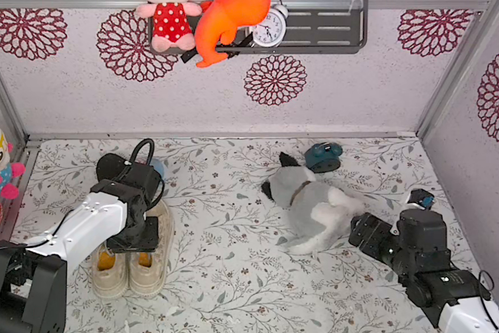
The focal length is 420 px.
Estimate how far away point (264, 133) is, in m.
1.274
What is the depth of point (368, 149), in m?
1.217
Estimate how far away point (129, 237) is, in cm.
77.8
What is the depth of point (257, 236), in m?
1.028
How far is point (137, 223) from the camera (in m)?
0.716
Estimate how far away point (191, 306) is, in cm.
91.5
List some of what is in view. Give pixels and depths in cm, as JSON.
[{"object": "teal toy car", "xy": [321, 157], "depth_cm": 110.4}]
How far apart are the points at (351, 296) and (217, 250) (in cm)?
31.4
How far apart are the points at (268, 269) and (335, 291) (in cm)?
15.2
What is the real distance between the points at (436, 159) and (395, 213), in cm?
28.8
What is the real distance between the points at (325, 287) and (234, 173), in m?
0.382
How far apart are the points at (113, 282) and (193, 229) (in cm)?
23.8
